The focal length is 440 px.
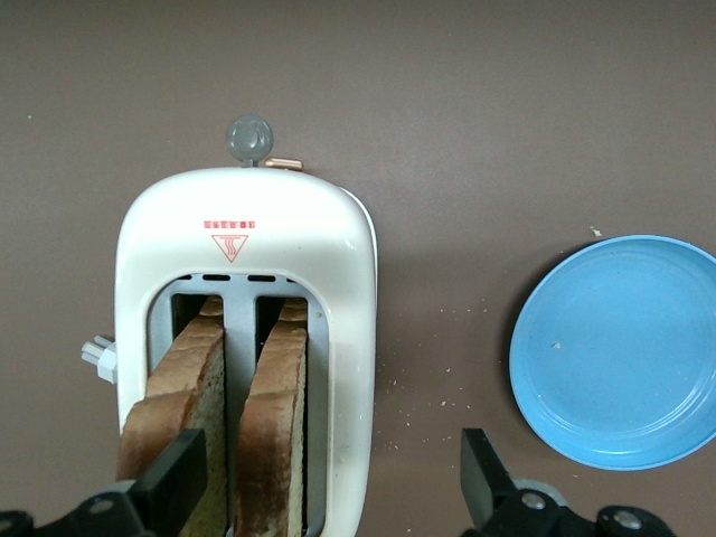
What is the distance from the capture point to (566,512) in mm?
104

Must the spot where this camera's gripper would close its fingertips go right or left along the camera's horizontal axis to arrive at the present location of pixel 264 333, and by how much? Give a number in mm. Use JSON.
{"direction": "left", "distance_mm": 40}

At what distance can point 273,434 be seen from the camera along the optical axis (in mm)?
150

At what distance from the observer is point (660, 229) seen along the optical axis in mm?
360

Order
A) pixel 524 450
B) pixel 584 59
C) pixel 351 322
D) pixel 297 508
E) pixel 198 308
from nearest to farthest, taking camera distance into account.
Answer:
1. pixel 297 508
2. pixel 351 322
3. pixel 198 308
4. pixel 584 59
5. pixel 524 450

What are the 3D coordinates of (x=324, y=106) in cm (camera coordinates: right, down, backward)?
(-3.0, -13.4, -34.8)

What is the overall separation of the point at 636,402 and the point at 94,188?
495mm

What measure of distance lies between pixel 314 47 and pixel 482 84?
0.449 ft

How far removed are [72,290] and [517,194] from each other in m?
0.387

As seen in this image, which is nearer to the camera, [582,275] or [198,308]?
[198,308]

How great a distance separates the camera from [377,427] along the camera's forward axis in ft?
1.266

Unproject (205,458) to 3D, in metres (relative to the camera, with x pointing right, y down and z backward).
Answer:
(-0.054, 0.064, -0.149)

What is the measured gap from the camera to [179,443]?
13.6cm

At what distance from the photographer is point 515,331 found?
0.348m

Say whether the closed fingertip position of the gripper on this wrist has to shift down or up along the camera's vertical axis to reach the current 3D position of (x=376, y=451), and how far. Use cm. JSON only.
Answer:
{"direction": "down", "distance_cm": 9.8}

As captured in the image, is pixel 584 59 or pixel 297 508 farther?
pixel 584 59

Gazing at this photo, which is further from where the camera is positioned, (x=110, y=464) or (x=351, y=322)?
(x=110, y=464)

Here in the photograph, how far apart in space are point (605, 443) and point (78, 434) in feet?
1.534

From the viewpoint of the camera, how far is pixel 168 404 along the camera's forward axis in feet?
0.517

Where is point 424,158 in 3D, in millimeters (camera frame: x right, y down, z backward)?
(51, -94, -353)

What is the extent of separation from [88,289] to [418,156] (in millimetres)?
302

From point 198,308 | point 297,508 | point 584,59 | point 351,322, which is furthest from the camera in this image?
point 584,59

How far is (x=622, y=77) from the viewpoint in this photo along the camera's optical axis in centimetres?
34.4

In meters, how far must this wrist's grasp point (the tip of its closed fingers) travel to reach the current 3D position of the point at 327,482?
0.069

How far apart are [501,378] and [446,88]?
0.815ft

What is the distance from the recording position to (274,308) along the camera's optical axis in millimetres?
226

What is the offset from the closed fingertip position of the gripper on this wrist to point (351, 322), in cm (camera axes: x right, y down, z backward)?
(0.5, -3.8, -4.8)
